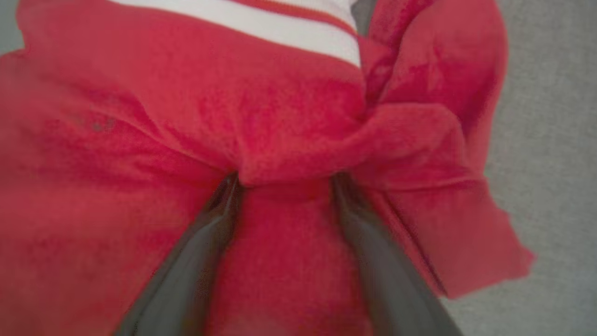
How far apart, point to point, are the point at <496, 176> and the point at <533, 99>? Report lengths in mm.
~37 millimetres

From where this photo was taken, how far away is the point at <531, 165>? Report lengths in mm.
Looks like 98 millimetres.

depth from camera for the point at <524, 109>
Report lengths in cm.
Its depth is about 10 centimetres.

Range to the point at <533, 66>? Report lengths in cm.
9 centimetres from the camera.

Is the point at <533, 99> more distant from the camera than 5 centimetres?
yes

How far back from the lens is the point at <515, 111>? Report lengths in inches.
4 inches.

